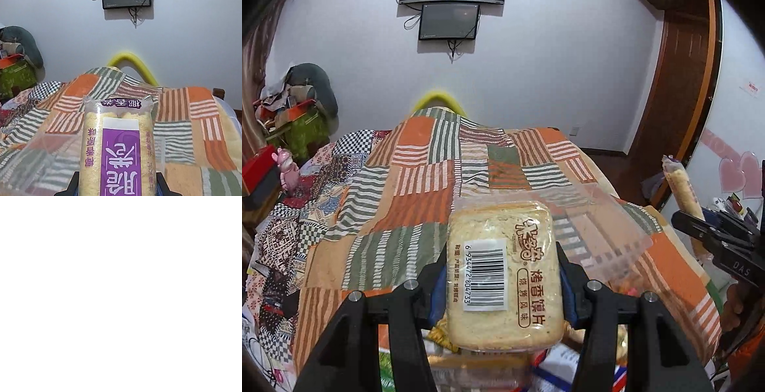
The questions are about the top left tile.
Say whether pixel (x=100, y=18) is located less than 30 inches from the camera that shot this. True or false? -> false
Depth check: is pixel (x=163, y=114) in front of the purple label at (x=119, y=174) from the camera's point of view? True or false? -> false
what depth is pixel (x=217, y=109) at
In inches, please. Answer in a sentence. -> Measured from the camera, pixel (x=217, y=109) is 22.7 inches away.
